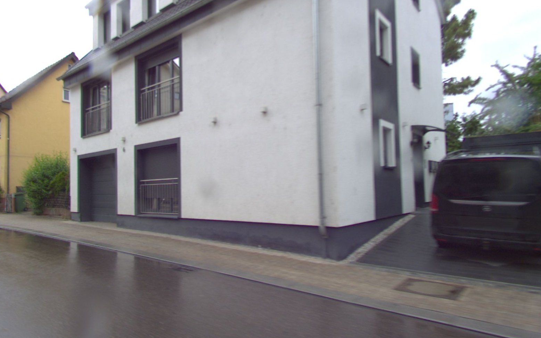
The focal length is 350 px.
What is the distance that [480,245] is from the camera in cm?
625

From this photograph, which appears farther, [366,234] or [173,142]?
[173,142]

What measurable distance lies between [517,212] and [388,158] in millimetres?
3485

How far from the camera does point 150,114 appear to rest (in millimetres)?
10884

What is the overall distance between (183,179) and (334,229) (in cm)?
451

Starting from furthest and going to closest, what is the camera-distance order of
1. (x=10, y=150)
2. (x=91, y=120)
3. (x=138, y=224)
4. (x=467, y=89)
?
(x=467, y=89)
(x=10, y=150)
(x=91, y=120)
(x=138, y=224)

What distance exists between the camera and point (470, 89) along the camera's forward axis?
2475cm

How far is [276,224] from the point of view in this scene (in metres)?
7.48

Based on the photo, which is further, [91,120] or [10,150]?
[10,150]

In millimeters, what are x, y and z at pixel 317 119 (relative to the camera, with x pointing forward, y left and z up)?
(6958, -920, 954)

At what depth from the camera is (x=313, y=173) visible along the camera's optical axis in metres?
6.99

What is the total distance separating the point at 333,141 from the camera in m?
6.75

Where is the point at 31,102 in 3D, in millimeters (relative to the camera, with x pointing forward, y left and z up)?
(19944, 14461, 3898)

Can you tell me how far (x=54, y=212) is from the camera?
14.7 meters

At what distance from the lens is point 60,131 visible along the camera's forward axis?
21.3m

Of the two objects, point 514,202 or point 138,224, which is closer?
point 514,202

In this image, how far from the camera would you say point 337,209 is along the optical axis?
6.65m

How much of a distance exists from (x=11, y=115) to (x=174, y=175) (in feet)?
50.9

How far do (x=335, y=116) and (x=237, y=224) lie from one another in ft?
10.8

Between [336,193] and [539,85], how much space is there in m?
13.9

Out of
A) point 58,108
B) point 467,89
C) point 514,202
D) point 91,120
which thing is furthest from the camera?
point 467,89

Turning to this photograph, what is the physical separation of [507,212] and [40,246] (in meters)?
17.2

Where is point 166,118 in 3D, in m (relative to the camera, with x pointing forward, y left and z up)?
(9.88, 3.02, 1.43)
